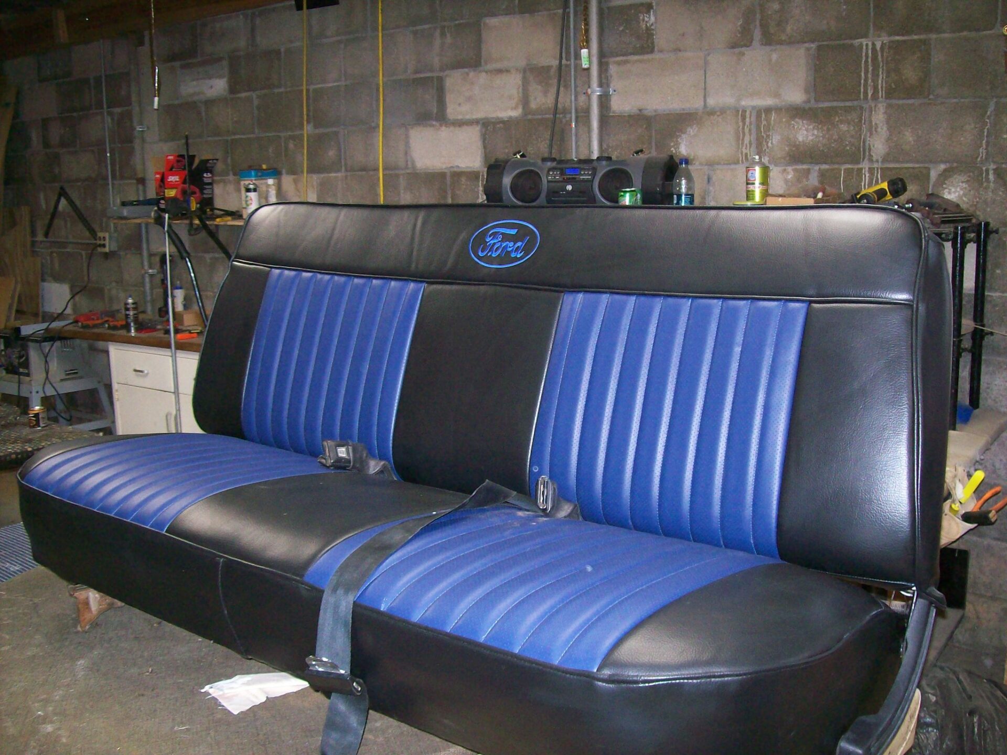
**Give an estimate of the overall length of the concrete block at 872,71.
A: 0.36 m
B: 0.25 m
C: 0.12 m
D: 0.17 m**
A

